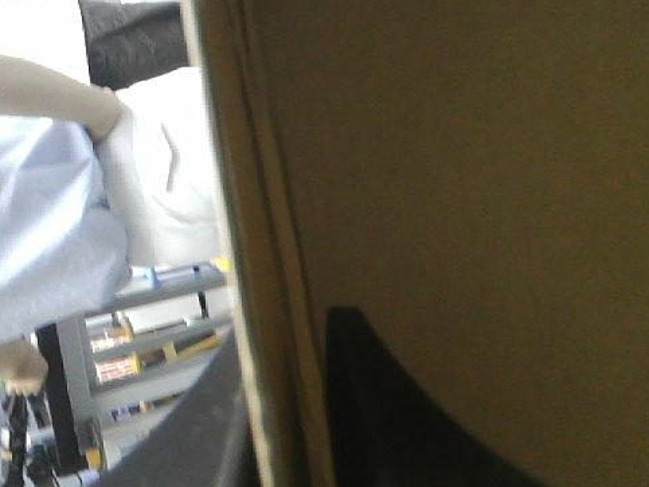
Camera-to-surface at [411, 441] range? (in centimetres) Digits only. 7.8
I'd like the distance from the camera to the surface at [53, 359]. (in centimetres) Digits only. 170.2
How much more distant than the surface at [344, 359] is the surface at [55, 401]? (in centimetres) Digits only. 161.9
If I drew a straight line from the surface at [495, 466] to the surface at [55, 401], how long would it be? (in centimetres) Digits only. 182.8
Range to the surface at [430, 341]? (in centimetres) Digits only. 15.9
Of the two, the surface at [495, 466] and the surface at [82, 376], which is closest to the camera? surface at [495, 466]
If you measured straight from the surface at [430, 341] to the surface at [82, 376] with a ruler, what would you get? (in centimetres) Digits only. 175.5
